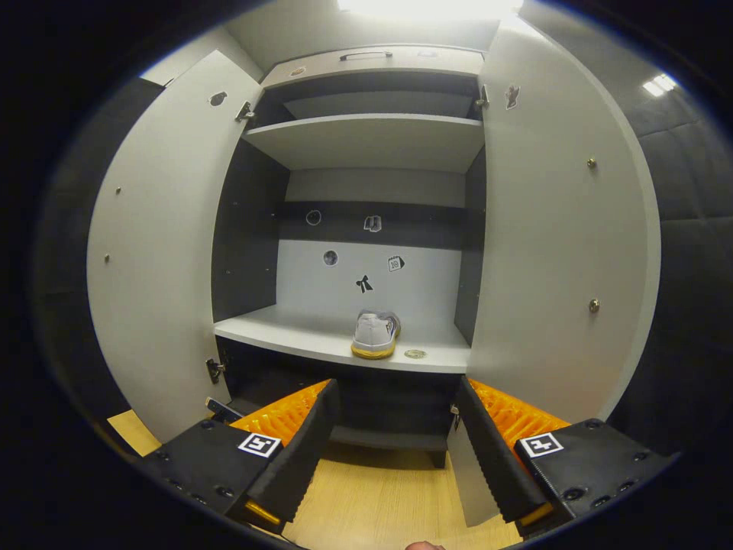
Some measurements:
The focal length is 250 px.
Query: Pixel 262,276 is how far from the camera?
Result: approximately 59.2 cm
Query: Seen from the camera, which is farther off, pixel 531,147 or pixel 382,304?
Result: pixel 382,304
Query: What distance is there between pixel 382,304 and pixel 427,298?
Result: approximately 11.8 cm
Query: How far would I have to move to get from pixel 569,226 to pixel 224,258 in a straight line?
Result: approximately 52.9 cm
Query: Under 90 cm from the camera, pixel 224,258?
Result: yes
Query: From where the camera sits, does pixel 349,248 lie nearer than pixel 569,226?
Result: no
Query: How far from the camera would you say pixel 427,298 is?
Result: approximately 59.3 cm
